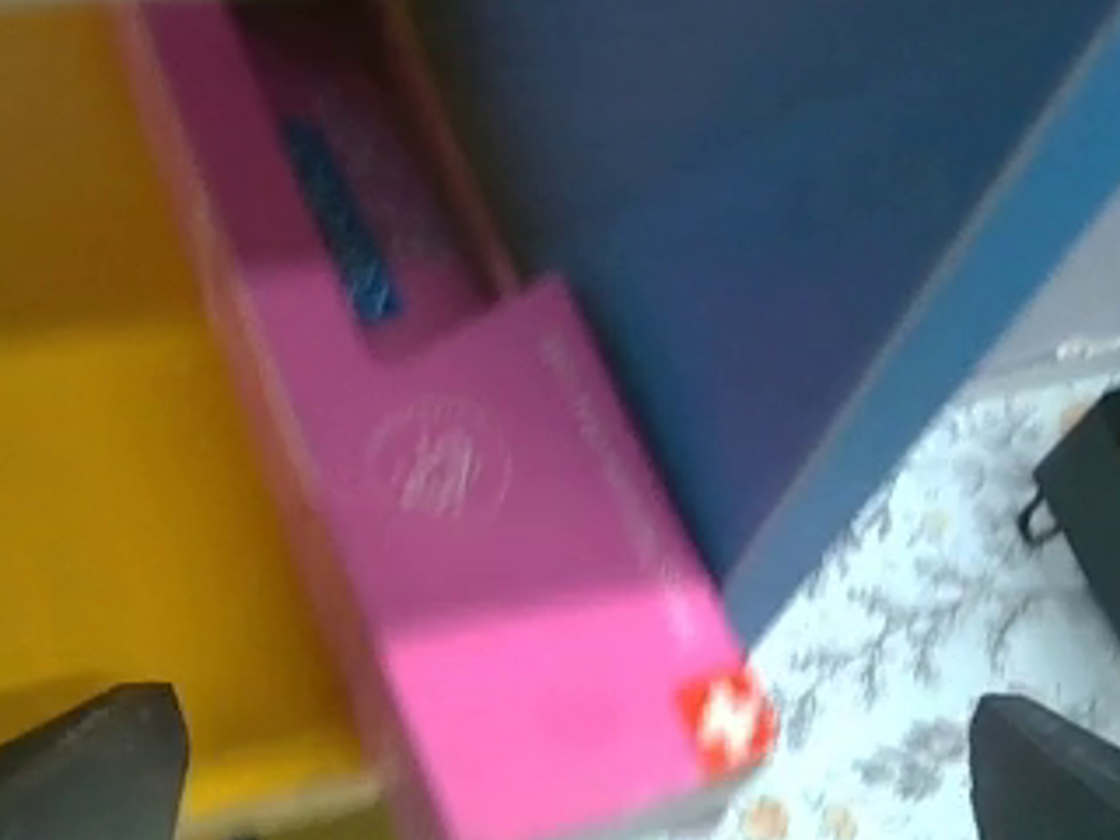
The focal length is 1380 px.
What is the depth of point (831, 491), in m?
0.13
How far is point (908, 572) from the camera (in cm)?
52.3
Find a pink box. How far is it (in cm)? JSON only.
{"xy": [554, 691], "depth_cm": 13.8}
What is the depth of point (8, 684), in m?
0.16
